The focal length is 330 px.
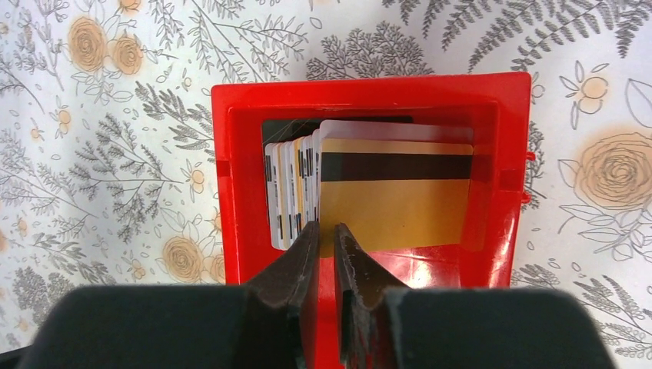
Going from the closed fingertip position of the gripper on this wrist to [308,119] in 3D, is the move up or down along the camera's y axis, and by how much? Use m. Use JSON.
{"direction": "up", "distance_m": 0.049}

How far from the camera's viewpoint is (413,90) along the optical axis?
0.417 ft

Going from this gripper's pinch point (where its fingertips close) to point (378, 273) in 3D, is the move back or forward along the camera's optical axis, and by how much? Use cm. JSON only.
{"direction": "back", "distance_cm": 6.1}

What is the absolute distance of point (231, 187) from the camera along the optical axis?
14.5 centimetres

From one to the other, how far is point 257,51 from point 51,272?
0.303 metres

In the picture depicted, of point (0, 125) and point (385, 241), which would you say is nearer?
point (385, 241)

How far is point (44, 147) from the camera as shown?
11.41 inches

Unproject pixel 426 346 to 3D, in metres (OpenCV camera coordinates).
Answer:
(0.009, 0.015, 0.032)

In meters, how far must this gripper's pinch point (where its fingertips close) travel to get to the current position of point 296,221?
0.014

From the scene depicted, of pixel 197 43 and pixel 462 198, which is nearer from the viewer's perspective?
pixel 462 198

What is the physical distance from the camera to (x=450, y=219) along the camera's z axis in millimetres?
149

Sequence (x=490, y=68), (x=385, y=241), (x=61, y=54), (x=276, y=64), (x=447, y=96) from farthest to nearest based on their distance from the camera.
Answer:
(x=61, y=54)
(x=276, y=64)
(x=490, y=68)
(x=385, y=241)
(x=447, y=96)

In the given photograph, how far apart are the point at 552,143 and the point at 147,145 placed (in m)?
0.269

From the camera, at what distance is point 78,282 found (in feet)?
1.023

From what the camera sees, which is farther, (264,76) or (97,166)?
(97,166)

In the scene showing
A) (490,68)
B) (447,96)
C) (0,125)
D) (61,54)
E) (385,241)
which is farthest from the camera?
(0,125)

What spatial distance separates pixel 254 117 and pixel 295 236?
57mm

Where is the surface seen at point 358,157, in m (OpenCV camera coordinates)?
(0.012, -0.013, 0.136)

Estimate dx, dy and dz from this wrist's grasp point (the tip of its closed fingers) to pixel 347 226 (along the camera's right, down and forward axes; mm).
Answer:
(8, -2, -8)

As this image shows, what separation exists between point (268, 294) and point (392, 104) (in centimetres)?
8.8

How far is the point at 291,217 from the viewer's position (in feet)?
0.495

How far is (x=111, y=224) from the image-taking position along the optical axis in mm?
283

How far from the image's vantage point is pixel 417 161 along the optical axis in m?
0.140

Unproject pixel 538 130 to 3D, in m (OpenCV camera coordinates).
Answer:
(0.109, -0.030, 0.172)

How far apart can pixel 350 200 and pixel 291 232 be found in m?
0.034

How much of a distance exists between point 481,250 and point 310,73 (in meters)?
0.139

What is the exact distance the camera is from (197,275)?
10.36 inches
